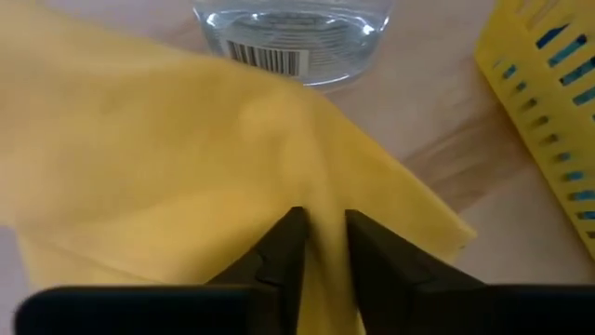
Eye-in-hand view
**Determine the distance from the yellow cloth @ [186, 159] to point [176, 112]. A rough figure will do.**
0.02m

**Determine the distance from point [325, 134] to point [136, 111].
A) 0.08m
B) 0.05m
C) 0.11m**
A

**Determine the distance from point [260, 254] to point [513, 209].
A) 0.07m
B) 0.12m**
B

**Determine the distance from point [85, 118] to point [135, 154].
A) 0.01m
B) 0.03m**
B

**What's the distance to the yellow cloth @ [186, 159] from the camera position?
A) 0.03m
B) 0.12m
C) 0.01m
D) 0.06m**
B

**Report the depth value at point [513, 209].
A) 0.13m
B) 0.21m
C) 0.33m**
A

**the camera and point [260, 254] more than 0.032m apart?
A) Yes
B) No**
A

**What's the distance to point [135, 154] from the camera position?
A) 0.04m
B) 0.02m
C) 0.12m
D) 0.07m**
C

